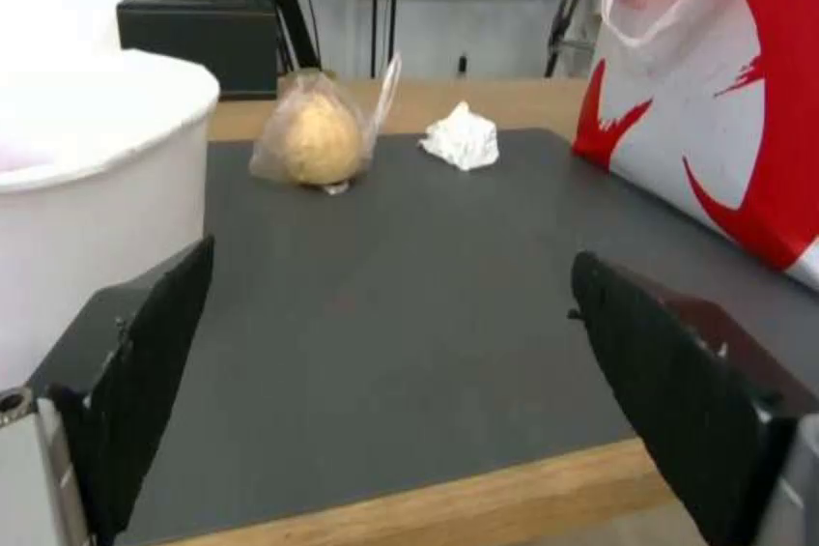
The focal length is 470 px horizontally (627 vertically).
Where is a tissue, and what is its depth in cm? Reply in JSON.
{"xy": [463, 137], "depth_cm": 48.8}
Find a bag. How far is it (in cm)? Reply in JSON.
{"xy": [701, 106], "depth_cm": 36.3}
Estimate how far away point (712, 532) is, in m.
0.082
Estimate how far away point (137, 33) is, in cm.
60.5
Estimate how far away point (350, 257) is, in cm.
34.3
